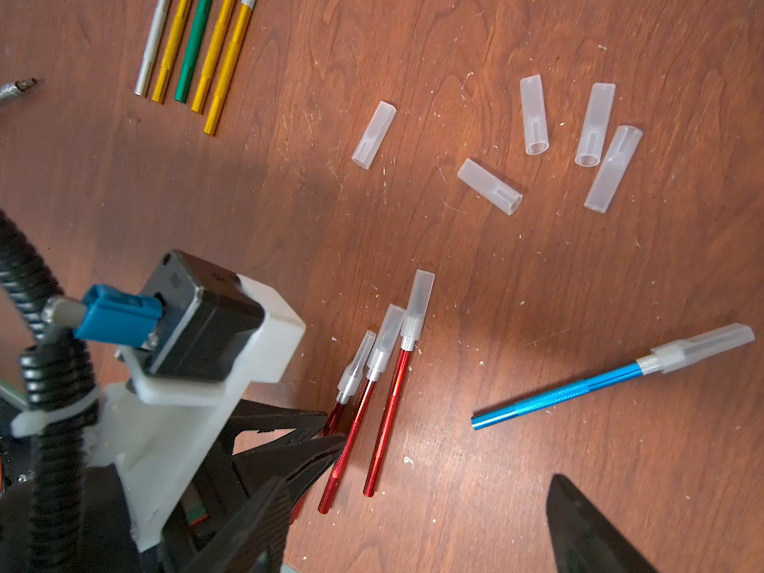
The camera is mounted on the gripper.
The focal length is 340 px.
Tell me if the translucent cap @ <676, 355> is further right than the fingers. Answer yes or no.
yes
how far forward must the claw go to be level with the translucent cap @ <676, 355>
(Unit: mm) Just the number.
82
